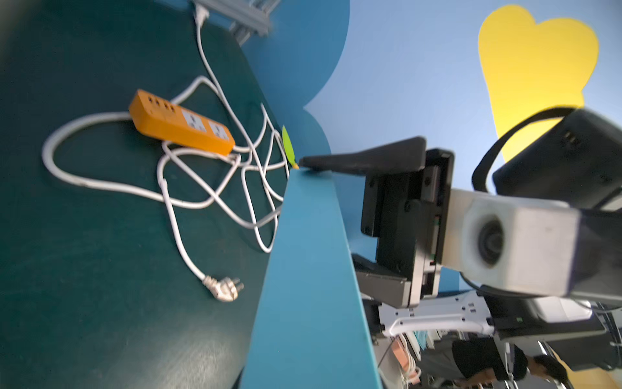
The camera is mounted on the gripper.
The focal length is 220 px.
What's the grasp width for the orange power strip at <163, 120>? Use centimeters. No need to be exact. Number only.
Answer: 6
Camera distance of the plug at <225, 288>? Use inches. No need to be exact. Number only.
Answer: 13
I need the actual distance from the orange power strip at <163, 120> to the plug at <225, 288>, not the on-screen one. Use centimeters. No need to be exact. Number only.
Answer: 24
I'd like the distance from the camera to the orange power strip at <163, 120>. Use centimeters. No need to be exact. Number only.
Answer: 30
